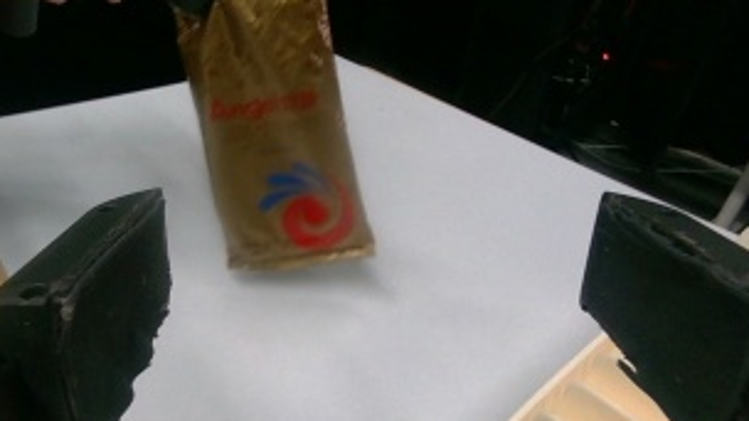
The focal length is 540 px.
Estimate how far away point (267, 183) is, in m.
0.32
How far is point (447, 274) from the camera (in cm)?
38.4
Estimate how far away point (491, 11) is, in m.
1.51
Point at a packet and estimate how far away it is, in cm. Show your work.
Location: (255, 48)
Edges: (198, 113), (339, 87)
Apparent size = sqrt((339 - 198)^2 + (113 - 87)^2) = 143 px
Real size ≈ 8.2 cm
Distance from the camera = focal length * real size / apparent size = 540 * 8.2 / 143 = 31.0 cm
